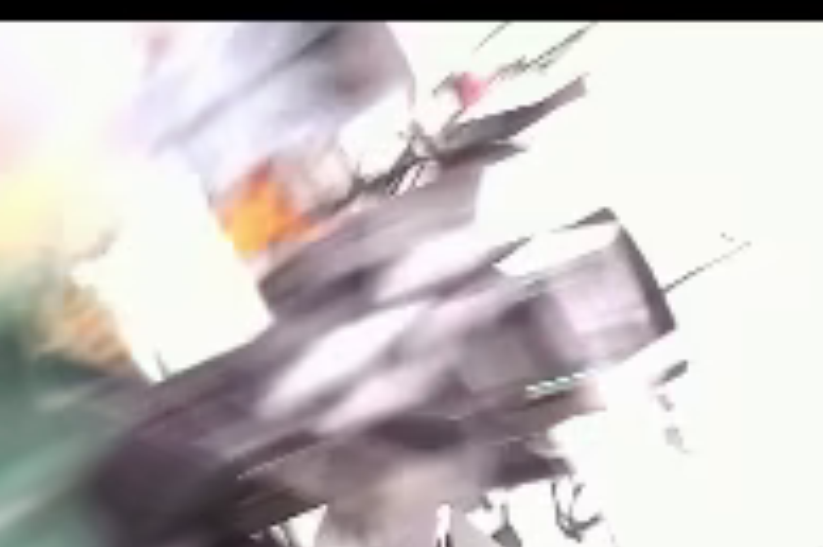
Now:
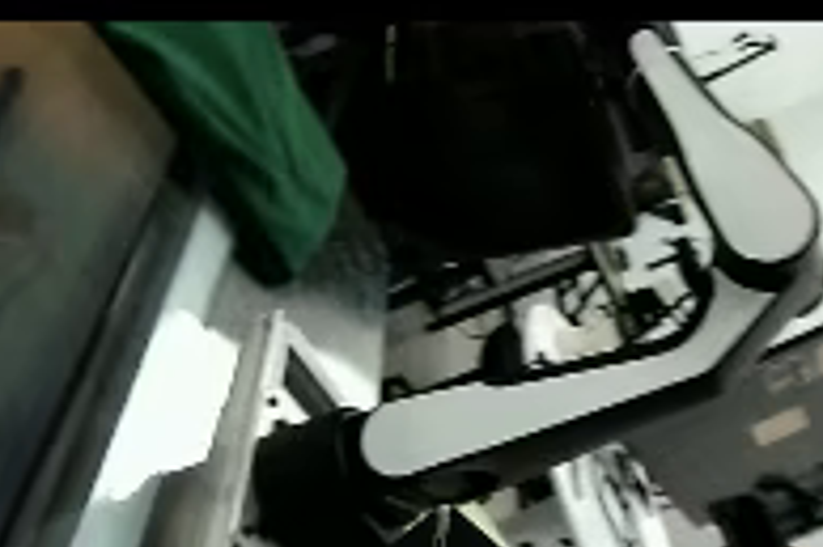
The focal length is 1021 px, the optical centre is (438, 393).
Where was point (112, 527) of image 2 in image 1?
out of view
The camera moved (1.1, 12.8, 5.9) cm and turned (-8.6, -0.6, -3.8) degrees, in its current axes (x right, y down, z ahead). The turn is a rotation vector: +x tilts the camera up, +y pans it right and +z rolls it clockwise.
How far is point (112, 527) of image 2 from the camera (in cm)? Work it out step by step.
Same point in image 1: out of view, so can't triangulate
Depth by eye ≈ 57.2 cm
